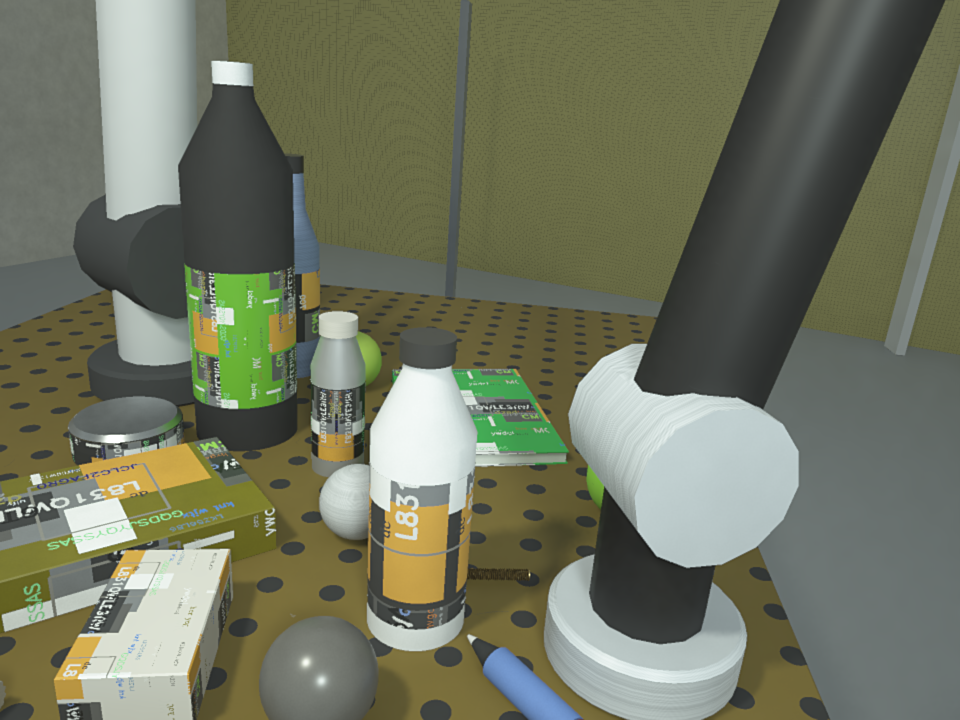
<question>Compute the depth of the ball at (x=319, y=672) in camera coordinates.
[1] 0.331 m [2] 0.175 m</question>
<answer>1</answer>
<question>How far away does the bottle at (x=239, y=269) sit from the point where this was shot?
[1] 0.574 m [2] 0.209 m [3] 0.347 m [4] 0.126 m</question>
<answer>1</answer>
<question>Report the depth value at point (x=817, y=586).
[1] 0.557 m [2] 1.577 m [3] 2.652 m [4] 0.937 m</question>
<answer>2</answer>
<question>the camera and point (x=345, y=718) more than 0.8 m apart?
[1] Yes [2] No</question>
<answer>2</answer>
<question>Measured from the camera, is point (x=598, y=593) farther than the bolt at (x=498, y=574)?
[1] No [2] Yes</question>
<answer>1</answer>
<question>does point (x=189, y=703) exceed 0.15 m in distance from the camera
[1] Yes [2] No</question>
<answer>1</answer>
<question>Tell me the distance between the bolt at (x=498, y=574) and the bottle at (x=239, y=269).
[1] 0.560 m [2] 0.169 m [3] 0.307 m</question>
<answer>3</answer>
